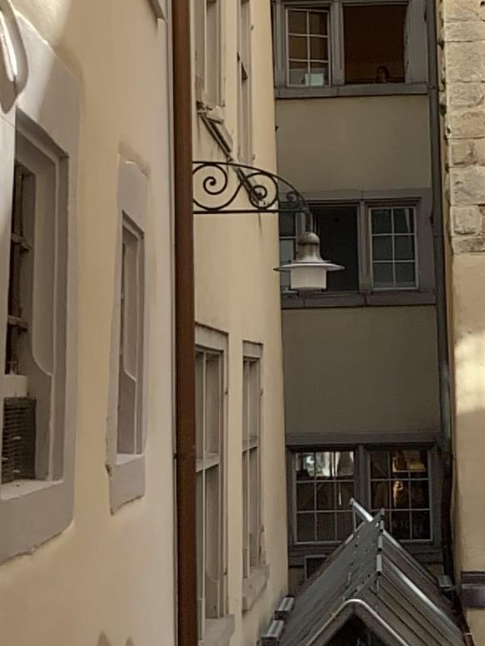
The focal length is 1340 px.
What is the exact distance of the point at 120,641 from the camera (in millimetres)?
4521

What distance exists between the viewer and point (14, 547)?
3381mm

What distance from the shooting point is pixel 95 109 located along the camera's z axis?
4445mm

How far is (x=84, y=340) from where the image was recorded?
14.1 feet
